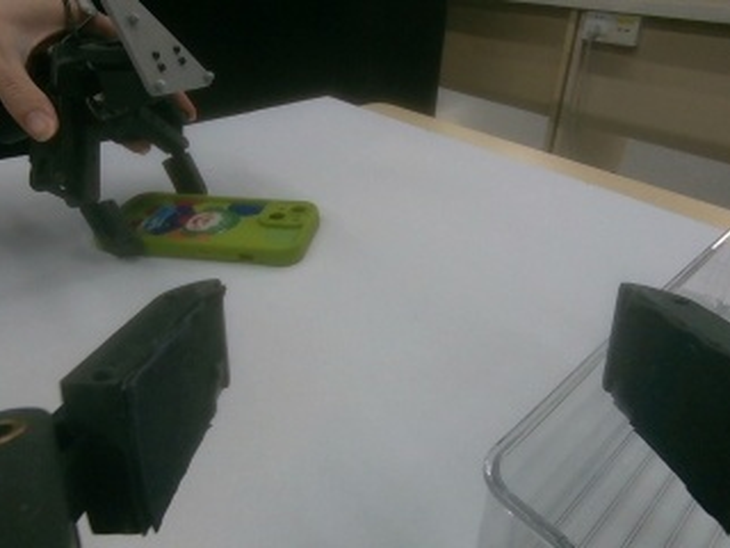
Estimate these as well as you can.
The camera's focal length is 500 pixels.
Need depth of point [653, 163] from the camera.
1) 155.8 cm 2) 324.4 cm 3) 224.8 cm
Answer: 1
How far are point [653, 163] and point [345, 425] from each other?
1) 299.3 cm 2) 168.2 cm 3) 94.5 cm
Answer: 2
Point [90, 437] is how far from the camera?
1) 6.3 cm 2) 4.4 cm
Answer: 1
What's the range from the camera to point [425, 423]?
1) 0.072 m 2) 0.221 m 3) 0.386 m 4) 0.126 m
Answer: 2
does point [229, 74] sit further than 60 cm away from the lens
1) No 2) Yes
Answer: 2
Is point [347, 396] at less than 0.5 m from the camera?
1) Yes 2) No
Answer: 1
